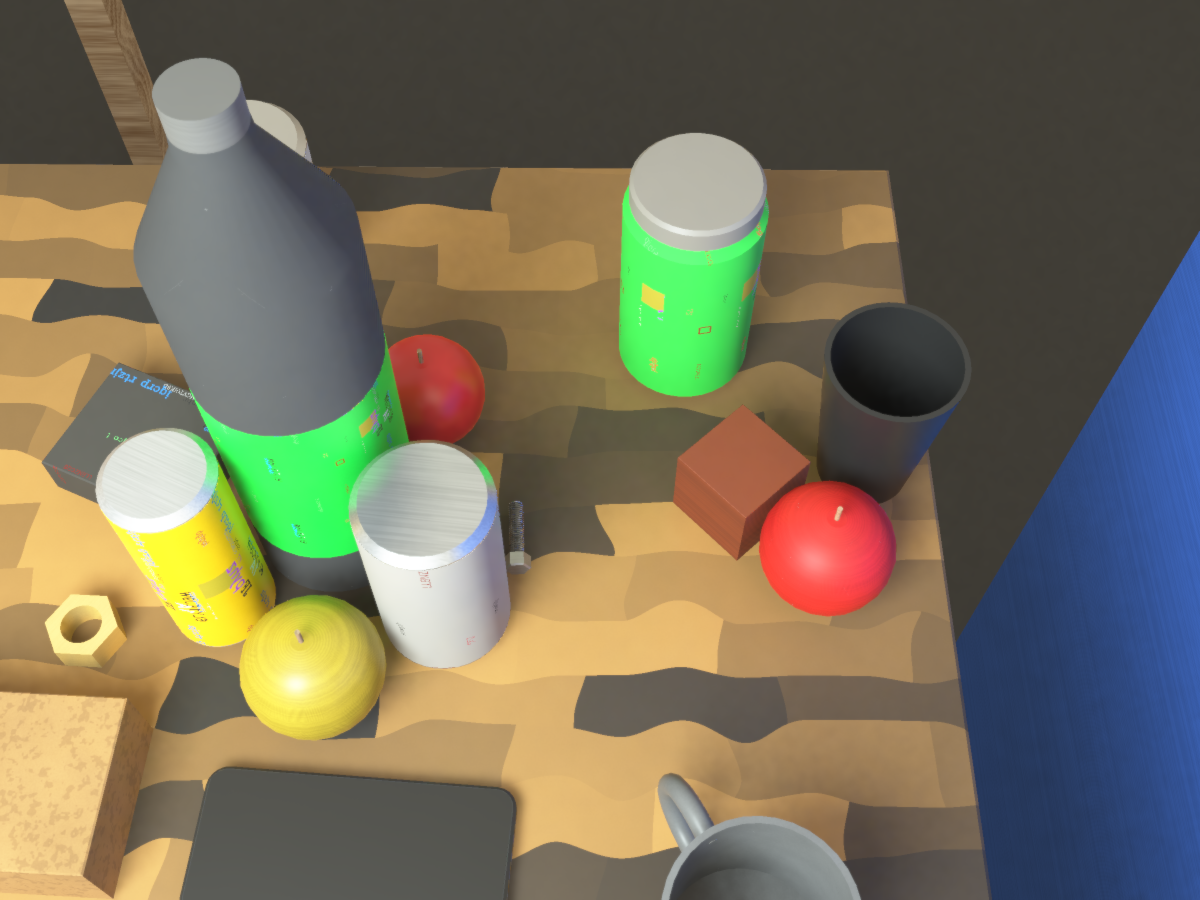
Let me know the depth of the jar seen at (690, 262). (in centimeters)
=> Around 65.8cm
I want to know how far the bolt seen at (516, 541) is from the camera. (in centimeters)
=> Around 70.7cm
delta depth the spot at (848, 252) vs the mug seen at (746, 855)? (in centimeters)
=> Around 21.7cm
